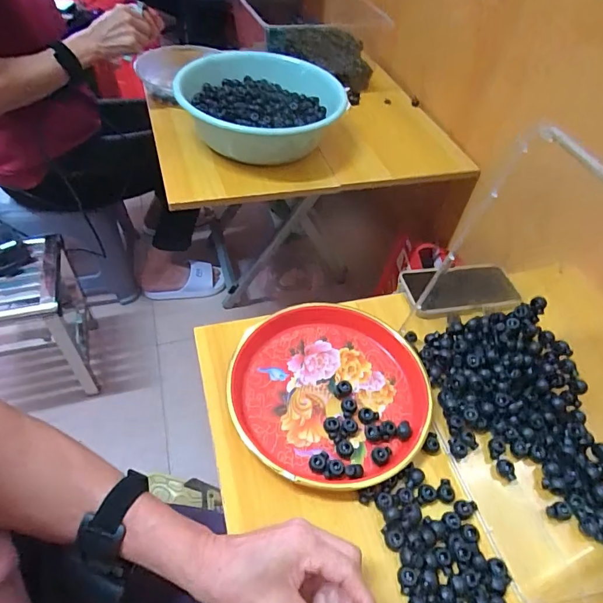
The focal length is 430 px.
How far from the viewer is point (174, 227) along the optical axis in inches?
47.86

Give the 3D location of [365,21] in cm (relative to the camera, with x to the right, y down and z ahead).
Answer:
(12.5, -54.8, 84.9)

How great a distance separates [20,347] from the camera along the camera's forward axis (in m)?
0.897

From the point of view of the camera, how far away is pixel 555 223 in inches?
26.51

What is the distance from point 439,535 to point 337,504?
0.317ft

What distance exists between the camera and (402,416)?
0.480 metres

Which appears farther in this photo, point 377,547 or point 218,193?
point 218,193

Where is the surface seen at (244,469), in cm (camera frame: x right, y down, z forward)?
(-5.7, 16.8, 43.5)

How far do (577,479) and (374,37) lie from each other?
86.6 cm

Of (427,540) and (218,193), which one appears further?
(218,193)

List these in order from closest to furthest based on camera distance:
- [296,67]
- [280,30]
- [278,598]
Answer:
[278,598] → [296,67] → [280,30]

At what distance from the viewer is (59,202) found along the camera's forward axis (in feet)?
2.713

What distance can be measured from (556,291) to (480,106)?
0.518 m

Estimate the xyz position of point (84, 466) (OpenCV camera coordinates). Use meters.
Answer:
(-0.177, 0.135, 0.354)

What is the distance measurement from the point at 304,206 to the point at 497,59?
46.8 cm

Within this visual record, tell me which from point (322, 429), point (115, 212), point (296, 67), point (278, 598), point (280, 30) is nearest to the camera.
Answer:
point (278, 598)

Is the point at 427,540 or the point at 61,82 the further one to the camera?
the point at 61,82

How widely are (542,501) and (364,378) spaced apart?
21.4 cm

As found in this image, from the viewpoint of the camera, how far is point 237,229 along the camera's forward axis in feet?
4.244

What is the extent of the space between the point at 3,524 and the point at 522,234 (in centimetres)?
76.6

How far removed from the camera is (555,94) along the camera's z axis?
2.593 ft

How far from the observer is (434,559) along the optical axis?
389mm

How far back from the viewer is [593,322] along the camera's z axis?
574mm
